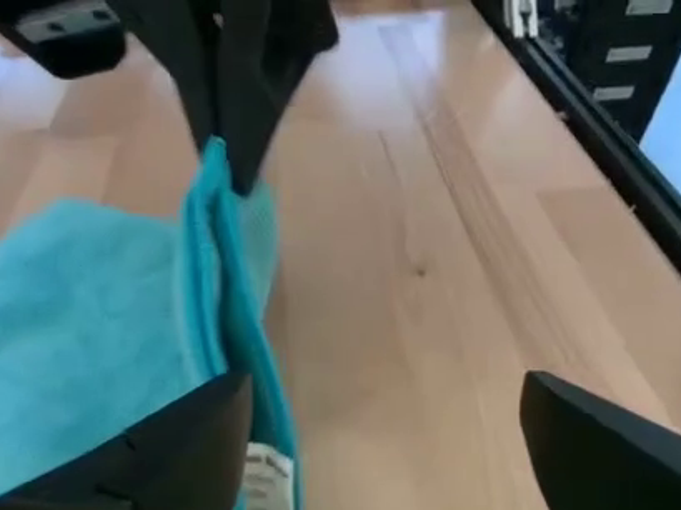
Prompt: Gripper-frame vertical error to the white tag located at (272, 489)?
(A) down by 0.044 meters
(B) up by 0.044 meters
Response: A

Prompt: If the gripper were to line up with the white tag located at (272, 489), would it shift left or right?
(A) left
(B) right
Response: A

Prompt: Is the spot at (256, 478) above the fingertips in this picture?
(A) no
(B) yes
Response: A

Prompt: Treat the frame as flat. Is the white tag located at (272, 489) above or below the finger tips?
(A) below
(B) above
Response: A

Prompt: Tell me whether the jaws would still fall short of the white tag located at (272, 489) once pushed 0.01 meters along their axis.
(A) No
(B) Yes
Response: B

